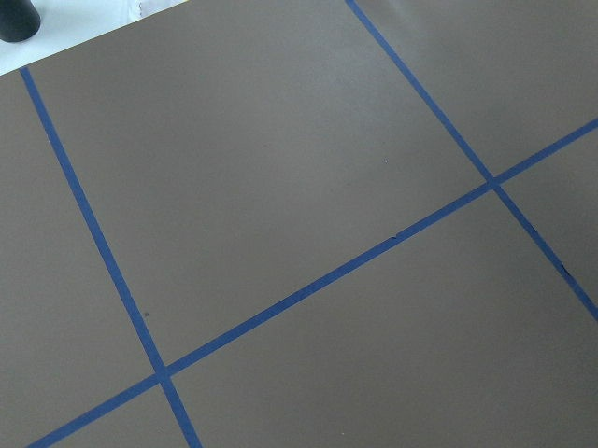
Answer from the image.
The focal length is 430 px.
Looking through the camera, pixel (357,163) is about 495 mm away.
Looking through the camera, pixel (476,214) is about 481 mm away.
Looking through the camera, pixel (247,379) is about 415 mm away.
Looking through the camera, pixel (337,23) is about 559 mm away.
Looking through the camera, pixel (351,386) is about 417 mm away.
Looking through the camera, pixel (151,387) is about 409 mm away.
